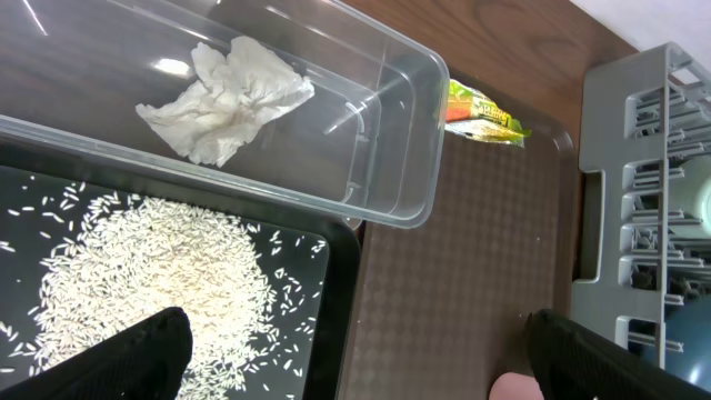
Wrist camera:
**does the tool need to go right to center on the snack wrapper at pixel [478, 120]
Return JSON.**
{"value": true}

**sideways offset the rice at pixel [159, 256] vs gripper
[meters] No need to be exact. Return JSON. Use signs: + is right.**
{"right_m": -0.14}

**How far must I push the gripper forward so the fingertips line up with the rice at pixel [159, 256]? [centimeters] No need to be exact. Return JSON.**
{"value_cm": 14}

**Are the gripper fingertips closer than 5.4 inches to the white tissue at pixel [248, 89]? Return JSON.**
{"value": false}

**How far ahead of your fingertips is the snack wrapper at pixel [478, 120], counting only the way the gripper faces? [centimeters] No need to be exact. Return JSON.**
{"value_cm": 33}

